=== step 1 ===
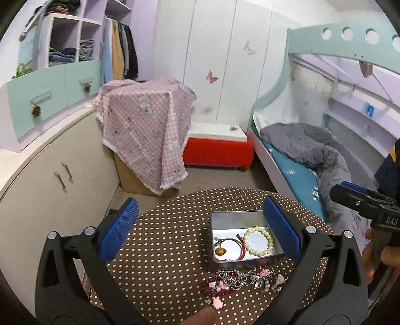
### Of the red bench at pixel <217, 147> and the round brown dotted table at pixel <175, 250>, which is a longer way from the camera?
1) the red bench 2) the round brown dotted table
1

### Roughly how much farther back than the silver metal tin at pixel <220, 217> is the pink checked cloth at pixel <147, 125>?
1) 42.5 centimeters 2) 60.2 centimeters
2

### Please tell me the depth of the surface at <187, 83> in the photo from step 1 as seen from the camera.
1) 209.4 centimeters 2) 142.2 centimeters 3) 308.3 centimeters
2

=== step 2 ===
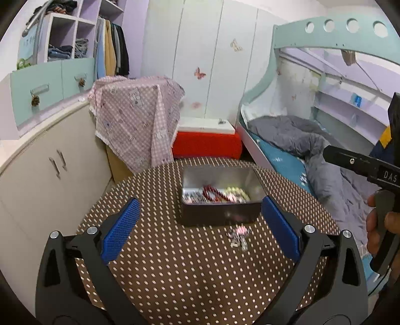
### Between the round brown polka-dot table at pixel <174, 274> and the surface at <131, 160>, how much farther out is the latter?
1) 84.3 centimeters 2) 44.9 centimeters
1

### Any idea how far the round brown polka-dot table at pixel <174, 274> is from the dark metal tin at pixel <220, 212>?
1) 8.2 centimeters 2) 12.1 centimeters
2

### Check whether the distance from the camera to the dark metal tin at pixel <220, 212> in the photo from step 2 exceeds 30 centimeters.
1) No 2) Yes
1

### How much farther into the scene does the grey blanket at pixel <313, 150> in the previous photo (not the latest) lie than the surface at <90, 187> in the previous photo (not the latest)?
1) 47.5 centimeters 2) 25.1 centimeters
2

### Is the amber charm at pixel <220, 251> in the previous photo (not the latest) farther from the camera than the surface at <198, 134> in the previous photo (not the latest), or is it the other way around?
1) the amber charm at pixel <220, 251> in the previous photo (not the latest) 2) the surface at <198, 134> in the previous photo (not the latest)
2

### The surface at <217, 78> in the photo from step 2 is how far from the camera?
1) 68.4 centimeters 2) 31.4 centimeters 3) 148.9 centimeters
3

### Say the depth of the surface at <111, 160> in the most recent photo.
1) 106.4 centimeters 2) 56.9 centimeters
1

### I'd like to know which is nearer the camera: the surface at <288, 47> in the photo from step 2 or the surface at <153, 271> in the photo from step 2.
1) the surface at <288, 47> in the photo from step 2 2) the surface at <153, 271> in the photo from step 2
2

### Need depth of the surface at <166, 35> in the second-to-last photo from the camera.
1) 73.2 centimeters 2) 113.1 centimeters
2

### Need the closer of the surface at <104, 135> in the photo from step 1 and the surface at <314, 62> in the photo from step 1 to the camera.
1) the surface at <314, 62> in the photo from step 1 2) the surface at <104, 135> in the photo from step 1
2

